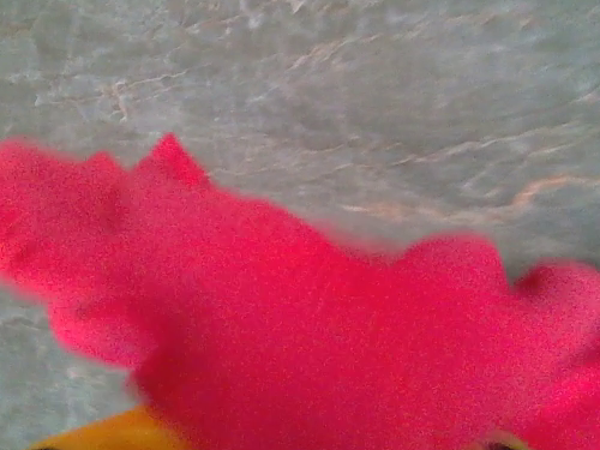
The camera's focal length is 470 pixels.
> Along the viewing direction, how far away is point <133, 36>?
Somewhere near 0.248 metres.
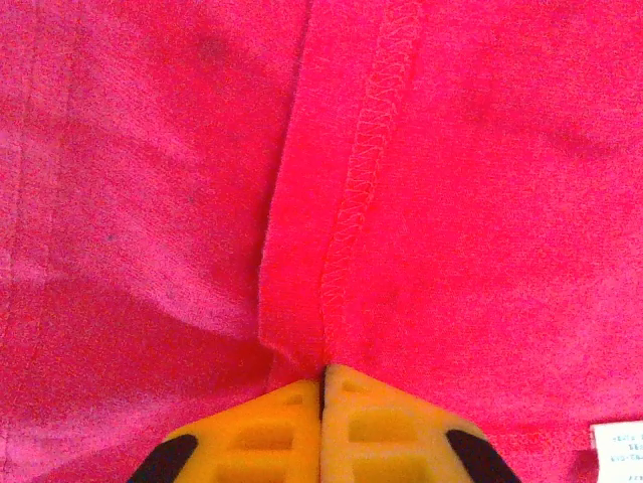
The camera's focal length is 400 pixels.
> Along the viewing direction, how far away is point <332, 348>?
Somewhere near 0.100 metres.
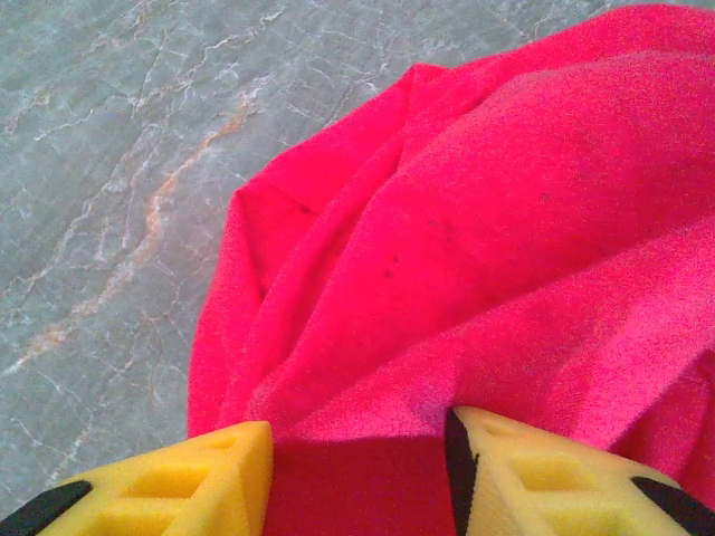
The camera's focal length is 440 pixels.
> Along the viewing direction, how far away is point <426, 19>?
Somewhere near 0.229 metres.
